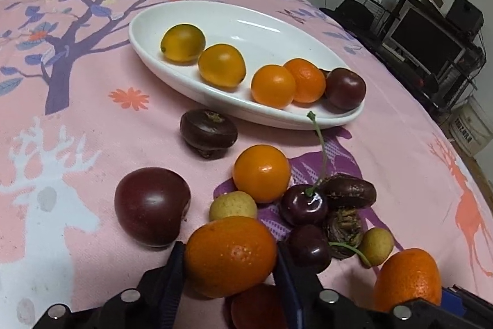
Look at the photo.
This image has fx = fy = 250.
Q1. Along the viewing direction, how far away is the dark plum at (345,89)?
A1. Approx. 20.3 centimeters.

Q2. Compute the norm of the vector from the orange citrus fruit at (232,266) to the large plum at (151,206).
A2. Approx. 4.4 centimeters.

Q3. Planning a pinch grasp: is the orange citrus fruit narrower than the 2.4 centimeters finger gap?
A3. No.

Q4. Can you tell how far the white oval plate is from the camera?
A4. Approx. 30.6 centimeters.

